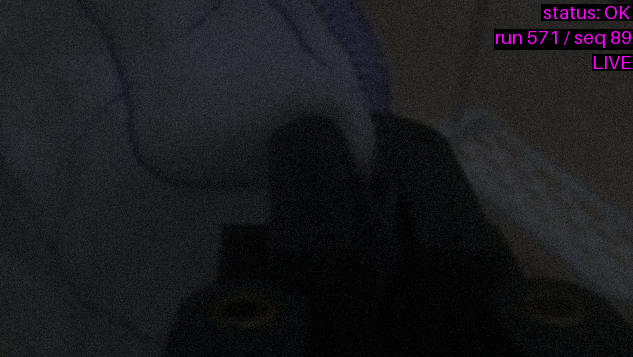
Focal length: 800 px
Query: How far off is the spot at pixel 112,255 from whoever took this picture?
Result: 6.5 in.
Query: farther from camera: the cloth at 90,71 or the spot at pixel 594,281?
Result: The spot at pixel 594,281.
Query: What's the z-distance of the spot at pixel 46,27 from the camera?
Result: 6.8 in.
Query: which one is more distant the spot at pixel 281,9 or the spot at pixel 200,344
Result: The spot at pixel 281,9.
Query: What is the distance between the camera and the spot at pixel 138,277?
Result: 6.3 in.
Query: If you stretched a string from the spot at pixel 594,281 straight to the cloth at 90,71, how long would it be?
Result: 13.6 in.
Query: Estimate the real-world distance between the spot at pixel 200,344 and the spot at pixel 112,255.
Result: 4.1 in.
